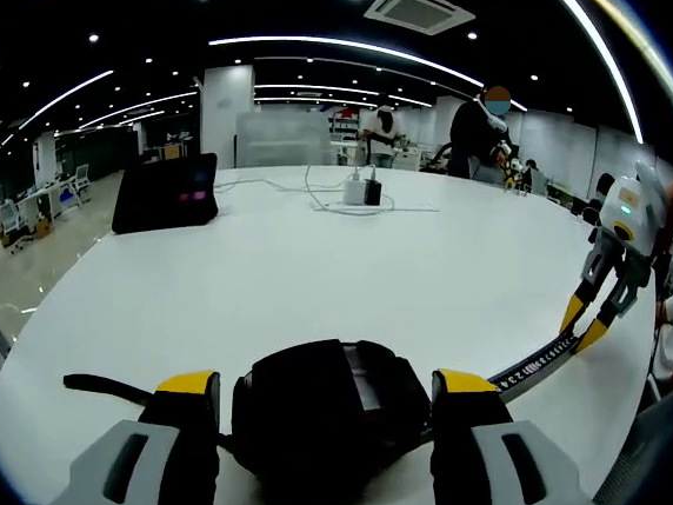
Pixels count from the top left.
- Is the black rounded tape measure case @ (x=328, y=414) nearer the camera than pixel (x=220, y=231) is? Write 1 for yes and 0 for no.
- 1
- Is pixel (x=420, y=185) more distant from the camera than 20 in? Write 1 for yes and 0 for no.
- 1
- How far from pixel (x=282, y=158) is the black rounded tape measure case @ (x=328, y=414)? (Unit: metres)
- 1.183 m
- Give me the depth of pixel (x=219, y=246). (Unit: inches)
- 13.1 in
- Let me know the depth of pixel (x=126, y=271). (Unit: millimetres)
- 255 mm
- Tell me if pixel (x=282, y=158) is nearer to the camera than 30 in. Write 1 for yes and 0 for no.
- 0
